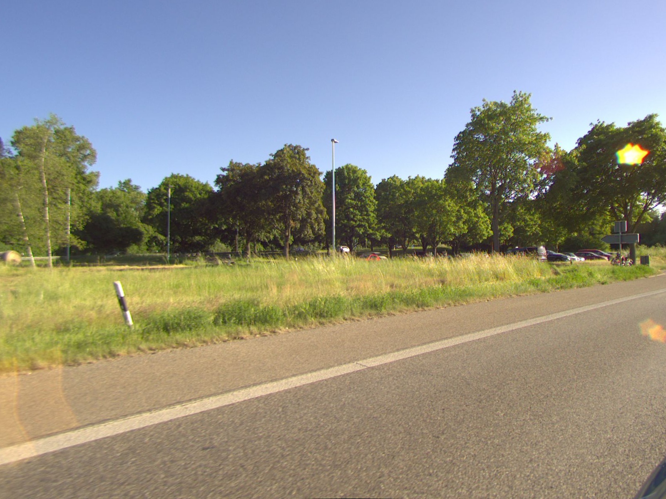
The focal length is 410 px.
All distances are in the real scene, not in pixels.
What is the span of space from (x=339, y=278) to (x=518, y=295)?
6.21 m

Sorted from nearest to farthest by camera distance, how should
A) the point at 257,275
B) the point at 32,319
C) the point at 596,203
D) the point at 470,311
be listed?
the point at 32,319 < the point at 470,311 < the point at 257,275 < the point at 596,203

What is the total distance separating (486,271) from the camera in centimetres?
1689

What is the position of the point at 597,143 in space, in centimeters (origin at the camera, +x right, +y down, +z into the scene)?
(2319, -893, 3497)

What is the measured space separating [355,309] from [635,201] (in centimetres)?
3954

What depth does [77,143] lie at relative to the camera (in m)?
78.7

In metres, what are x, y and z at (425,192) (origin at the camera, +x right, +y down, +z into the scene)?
(12.27, -7.28, 54.09)

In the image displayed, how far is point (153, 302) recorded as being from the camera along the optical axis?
10.5 meters

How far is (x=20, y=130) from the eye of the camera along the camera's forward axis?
76.8 feet

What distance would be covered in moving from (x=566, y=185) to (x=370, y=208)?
38.0 metres

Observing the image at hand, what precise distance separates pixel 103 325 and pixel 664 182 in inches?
1528

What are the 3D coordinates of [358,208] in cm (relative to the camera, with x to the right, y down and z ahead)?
(417, -637, 6743)

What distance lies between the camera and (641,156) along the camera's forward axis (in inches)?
1392

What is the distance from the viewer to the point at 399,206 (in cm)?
5543

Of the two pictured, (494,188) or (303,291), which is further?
(494,188)

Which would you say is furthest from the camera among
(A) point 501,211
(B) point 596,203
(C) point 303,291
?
(A) point 501,211

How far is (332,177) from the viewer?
7150cm

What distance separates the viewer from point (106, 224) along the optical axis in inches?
2616

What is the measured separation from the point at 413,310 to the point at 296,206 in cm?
3482

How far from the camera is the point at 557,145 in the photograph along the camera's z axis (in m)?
31.8

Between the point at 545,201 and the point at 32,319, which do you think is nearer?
the point at 32,319

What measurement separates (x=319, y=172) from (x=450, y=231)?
2476 cm

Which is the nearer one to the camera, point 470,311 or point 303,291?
point 470,311
